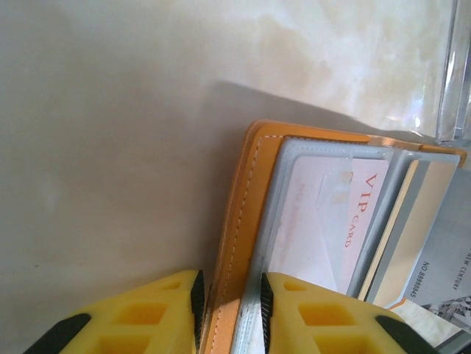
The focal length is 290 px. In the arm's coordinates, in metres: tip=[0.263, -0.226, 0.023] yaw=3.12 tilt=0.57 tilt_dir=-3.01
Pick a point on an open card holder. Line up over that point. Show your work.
Open card holder: pixel (235, 221)
Spot straight below the gripper: (233, 285)
Gap right in the image ≈ -0.001 m
Gap up in the image ≈ 0.025 m
Image right, in the arm's axes = (cos(yaw), sin(yaw)) = (cos(3.12), sin(3.12)) = (-1.000, 0.022)
Image up, in the arm's axes = (-sin(yaw), cos(yaw)) = (-0.022, -1.000)
Move = gap right × image right + gap up × image up = -0.001 × (-1.000, 0.022) + 0.025 × (-0.022, -1.000) = (0.000, -0.025) m
Goal = tip + move = (0.263, -0.226) + (0.000, -0.025) = (0.263, -0.251) m
Length of the move = √(0.000² + (-0.025)²) = 0.025 m
Lined up before moving (within 0.02 m)? 0.025 ≥ 0.02, so no
